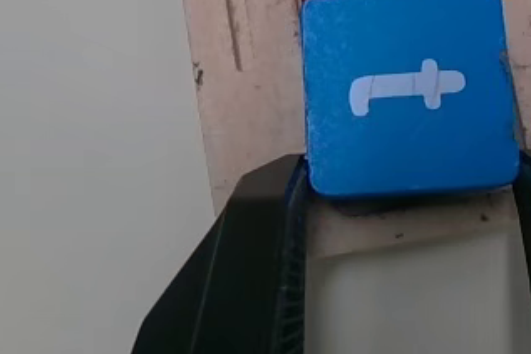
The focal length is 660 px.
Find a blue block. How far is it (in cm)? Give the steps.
Position in the image: (406, 66)
Edge pixels: (307, 98), (511, 85)
Apparent size = √((511 - 307)² + (98 - 85)²) = 204 px
Actual size ≈ 2.9 cm
Distance from the camera = focal length × actual size / apparent size = 660 × 2.9 / 204 = 9.4 cm
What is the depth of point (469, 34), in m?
0.094
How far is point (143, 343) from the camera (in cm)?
6.5
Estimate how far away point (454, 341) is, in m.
0.109
